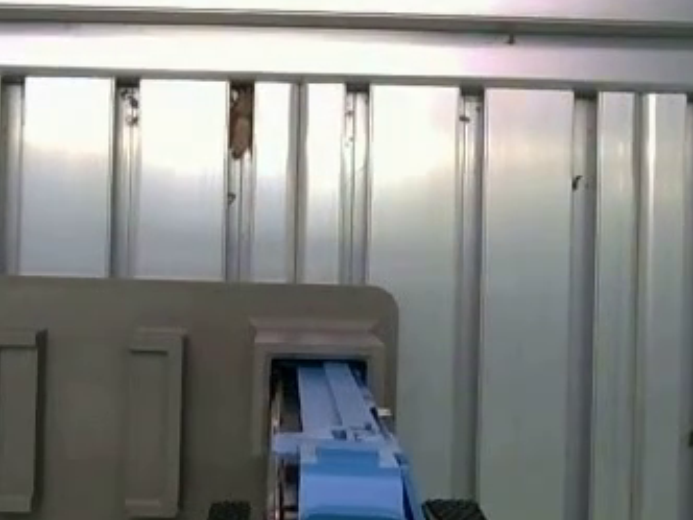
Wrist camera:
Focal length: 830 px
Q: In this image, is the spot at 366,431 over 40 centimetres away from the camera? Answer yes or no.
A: No.
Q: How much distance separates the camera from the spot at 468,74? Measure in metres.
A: It's roughly 0.290 metres from the lens.
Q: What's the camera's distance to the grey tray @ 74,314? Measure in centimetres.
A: It's 27.3 centimetres away.
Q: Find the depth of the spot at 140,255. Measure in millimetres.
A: 282 millimetres or so.
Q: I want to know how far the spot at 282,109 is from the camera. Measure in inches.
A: It's about 11.2 inches away.
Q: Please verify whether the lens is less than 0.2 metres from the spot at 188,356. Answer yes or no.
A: No.
